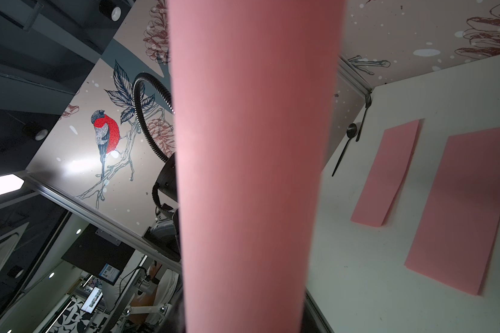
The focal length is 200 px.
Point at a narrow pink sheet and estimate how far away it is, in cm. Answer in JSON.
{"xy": [384, 171], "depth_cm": 55.9}
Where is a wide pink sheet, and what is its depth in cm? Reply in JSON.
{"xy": [462, 210], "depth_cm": 37.2}
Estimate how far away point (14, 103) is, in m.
2.239
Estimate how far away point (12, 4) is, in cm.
168.4
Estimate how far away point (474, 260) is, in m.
0.324
